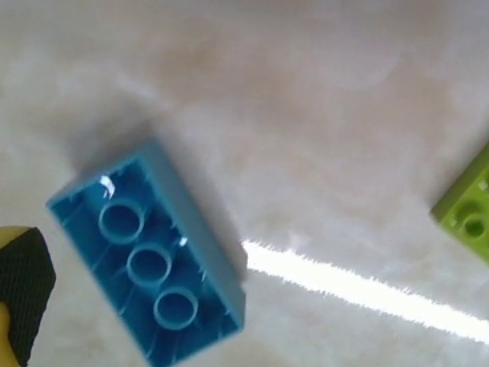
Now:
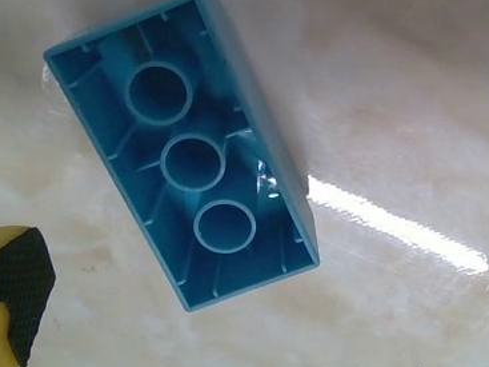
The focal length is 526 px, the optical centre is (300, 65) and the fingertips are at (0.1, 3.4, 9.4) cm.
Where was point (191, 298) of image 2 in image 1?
[157, 365]
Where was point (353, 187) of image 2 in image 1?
[276, 268]
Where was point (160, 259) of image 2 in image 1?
[133, 339]
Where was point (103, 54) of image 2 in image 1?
[84, 196]
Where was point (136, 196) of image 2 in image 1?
[113, 294]
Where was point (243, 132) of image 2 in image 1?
[181, 241]
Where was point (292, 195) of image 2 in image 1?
[219, 280]
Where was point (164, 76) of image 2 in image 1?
[124, 210]
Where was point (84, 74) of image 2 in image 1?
[72, 213]
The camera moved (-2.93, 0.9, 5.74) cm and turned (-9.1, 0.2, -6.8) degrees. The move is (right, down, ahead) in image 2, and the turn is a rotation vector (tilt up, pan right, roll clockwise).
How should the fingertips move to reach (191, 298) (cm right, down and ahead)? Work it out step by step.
Match in image 1: (157, 365)
Lens distortion: small
Corrected for the turn = (157, 365) rotated by (9.1, -0.2, 6.8) degrees = (138, 246)
Shift in x = 138 - 191 = -53 px
Pixels from centre = 138 - 300 = -162 px
Depth = (focal length × move right - pixels from centre × move ahead) / shift = (526 × (-2.93) - (-162) × 5.74) / (-53) = (-1541.18 - (-929.88)) / (-53) = -611.3 / (-53) = 11.5 cm
Right of the camera = (x - centre x) × depth / focal length = (191 - 300) × 11.5 / 526 = -2.4 cm
Down from the camera = (y - centre y) × depth / focal length = (298 - 65) × 11.5 / 526 = 5.1 cm
From the fingertips = (right, down, depth) - fingertips = (-2.4, 5.1, 11.5) - (0.1, 3.4, 9.4) = (-2.5, 1.7, 2.1) cm
Between the fingers? no
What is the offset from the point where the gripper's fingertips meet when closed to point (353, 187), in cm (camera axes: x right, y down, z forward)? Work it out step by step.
Match in image 1: (276, 268)
Lens distortion: small
Corrected for the turn = (276, 268) rotated by (9.1, -0.2, 6.8) degrees = (257, 173)
Shift in x = 257 - 353 = -96 px
Pixels from centre = 257 - 300 = -43 px
Depth = (focal length × move right - pixels from centre × move ahead) / shift = (526 × (-2.93) - (-43) × 5.74) / (-96) = (-1541.18 - (-246.82)) / (-96) = -1294.36 / (-96) = 13.5 cm
Right of the camera = (x - centre x) × depth / focal length = (353 - 300) × 13.5 / 526 = 1.4 cm
Down from the camera = (y - centre y) × depth / focal length = (187 - 65) × 13.5 / 526 = 3.1 cm
From the fingertips = (right, down, depth) - fingertips = (1.4, 3.1, 13.5) - (0.1, 3.4, 9.4) = (1.3, -0.3, 4.1) cm
Between the fingers? no
